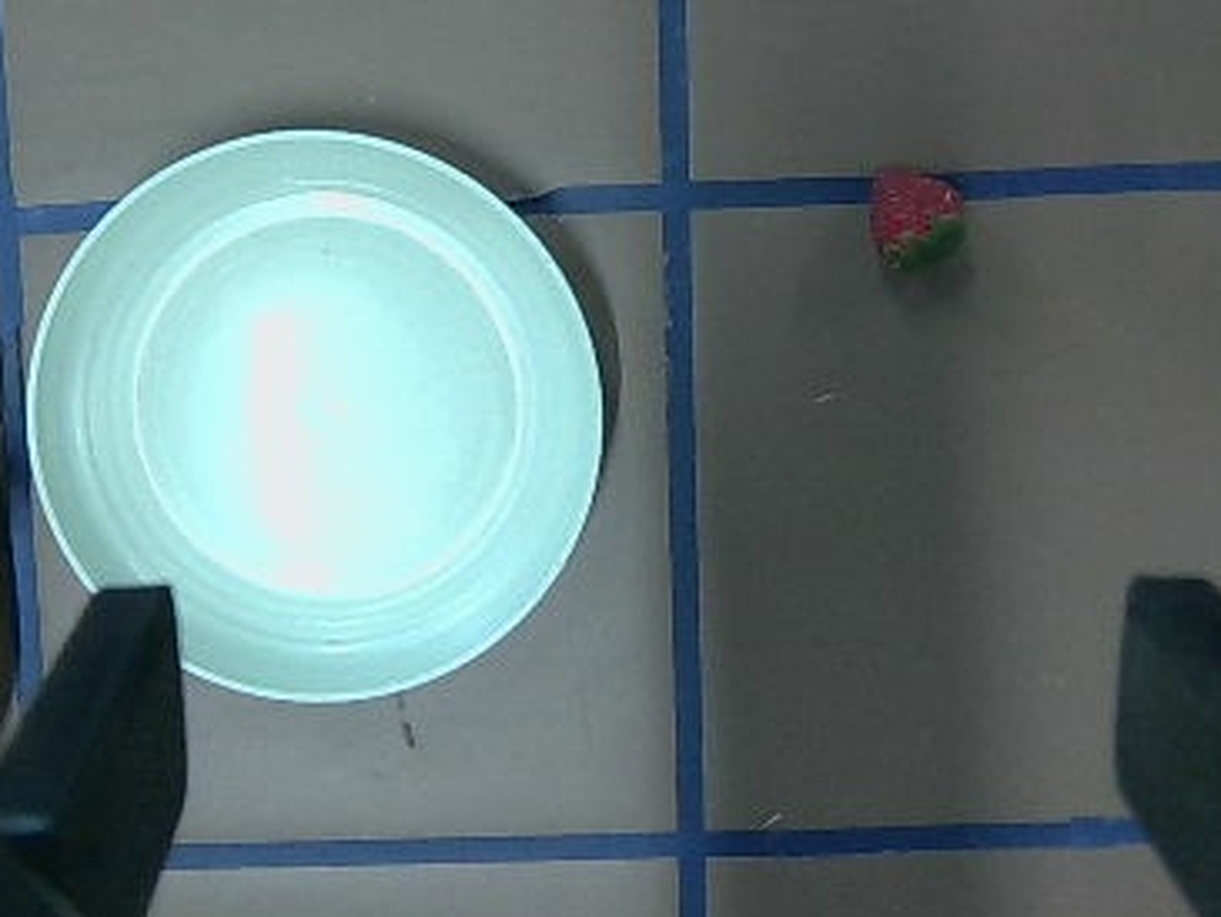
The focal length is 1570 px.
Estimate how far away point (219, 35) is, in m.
0.545
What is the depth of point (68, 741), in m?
0.115
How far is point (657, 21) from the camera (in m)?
0.542
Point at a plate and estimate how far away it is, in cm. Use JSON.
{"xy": [319, 406], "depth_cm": 55.1}
